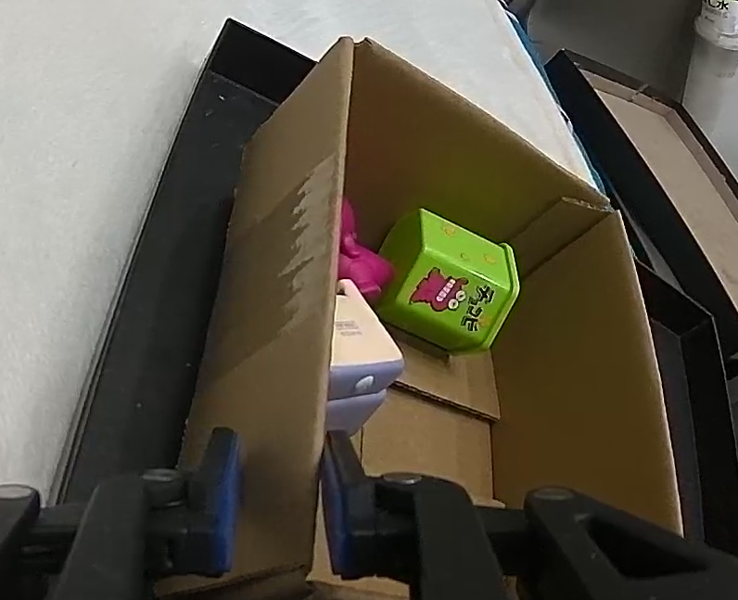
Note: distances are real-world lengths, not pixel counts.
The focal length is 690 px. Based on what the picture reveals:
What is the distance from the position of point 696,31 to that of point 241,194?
0.887 meters

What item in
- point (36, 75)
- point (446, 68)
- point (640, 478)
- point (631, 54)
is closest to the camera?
point (640, 478)

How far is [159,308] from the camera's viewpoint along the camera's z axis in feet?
0.823

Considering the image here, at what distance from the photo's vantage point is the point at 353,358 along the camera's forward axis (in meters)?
0.232

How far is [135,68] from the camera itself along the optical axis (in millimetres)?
316

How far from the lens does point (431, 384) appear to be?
309 mm

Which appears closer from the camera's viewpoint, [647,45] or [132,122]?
[132,122]

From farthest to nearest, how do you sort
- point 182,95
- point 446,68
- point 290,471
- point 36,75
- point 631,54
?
point 631,54
point 446,68
point 182,95
point 36,75
point 290,471

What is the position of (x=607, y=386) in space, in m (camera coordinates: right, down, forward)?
(0.101, 0.036, 0.279)

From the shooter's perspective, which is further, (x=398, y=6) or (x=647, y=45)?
(x=647, y=45)

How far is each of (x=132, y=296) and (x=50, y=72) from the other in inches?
5.03

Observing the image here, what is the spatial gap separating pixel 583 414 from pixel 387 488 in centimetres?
19.5

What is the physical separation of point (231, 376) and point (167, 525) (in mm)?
104

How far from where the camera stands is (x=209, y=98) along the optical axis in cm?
32.8

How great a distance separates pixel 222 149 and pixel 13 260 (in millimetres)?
120

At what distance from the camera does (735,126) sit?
3.155 feet

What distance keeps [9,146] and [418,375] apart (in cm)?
20.2

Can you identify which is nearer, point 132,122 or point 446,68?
point 132,122

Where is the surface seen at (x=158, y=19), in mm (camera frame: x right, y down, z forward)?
(-112, -154, 344)

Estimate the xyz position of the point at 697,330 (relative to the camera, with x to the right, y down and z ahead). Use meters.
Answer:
(0.267, 0.026, 0.516)

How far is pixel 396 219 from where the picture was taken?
1.022ft

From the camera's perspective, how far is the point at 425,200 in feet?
1.018

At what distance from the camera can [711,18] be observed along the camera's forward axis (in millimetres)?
848
